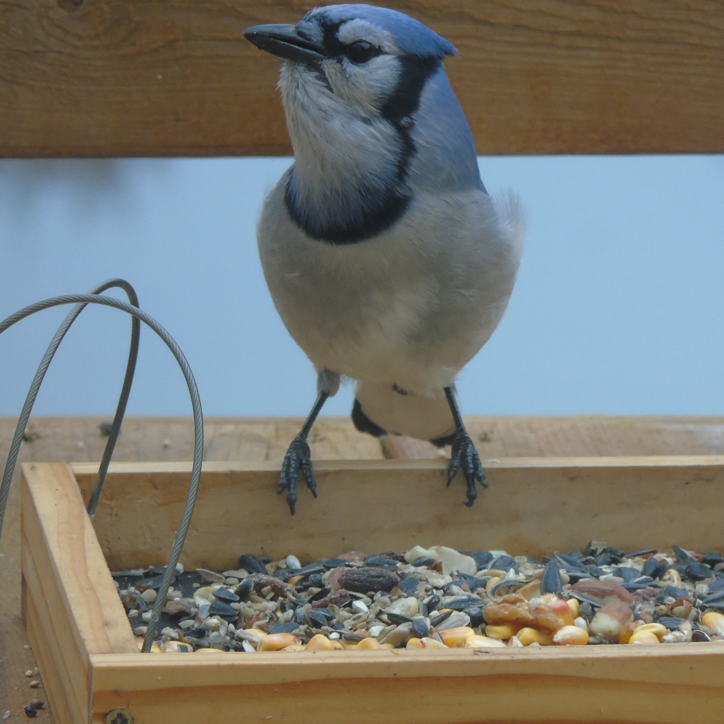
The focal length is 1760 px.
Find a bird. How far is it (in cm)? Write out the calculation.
Position in the image: (384, 228)
Edges: (355, 5), (467, 503)
Size in pixels = √((467 − 355)² + (503 − 5)²) = 510 px
Physical size ≈ 16.0 cm
Distance from the camera = focal length × physical size / size in pixels = 1760 × 16.0 / 510 = 55.2 cm
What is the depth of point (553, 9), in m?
0.679
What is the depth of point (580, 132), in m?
0.692
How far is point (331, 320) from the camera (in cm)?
56.0
